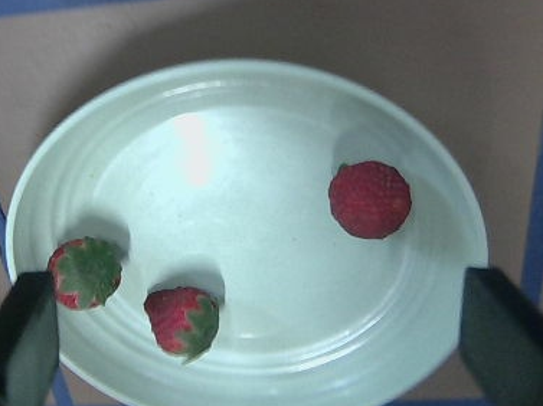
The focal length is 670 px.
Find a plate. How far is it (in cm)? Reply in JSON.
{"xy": [202, 164], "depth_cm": 27.4}
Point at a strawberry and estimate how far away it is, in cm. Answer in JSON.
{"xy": [368, 193], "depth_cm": 25.0}
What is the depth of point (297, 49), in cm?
25.1
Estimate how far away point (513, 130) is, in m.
0.26
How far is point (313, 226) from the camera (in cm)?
28.7
